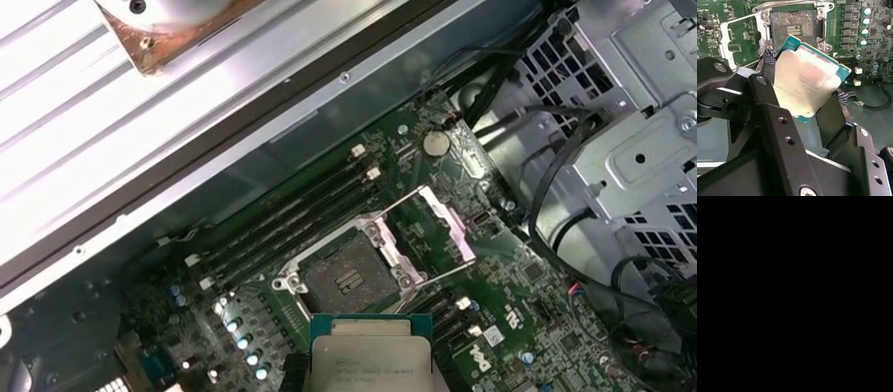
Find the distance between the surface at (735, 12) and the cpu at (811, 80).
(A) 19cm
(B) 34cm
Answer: A
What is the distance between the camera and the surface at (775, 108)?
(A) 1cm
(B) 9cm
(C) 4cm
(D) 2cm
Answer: B
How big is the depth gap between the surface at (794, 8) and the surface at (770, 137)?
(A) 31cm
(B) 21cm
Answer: B
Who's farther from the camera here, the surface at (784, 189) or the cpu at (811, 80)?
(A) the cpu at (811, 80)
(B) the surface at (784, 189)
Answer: A
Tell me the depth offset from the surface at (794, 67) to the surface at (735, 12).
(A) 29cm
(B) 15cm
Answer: B
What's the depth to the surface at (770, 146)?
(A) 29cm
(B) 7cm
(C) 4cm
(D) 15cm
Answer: B
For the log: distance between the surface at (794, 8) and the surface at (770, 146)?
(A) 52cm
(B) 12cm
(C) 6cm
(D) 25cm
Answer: D
